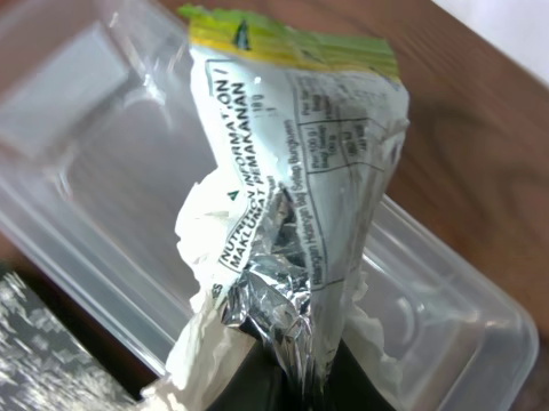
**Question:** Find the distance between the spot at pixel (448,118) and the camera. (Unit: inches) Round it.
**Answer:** About 12 in.

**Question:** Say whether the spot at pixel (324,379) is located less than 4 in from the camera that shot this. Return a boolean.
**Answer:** True

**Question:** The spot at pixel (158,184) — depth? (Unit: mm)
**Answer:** About 282 mm.

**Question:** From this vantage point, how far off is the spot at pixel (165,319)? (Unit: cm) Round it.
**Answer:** About 26 cm.

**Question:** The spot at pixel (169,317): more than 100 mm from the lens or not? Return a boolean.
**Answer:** True

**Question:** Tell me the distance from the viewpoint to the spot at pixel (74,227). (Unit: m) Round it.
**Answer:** About 0.27 m.

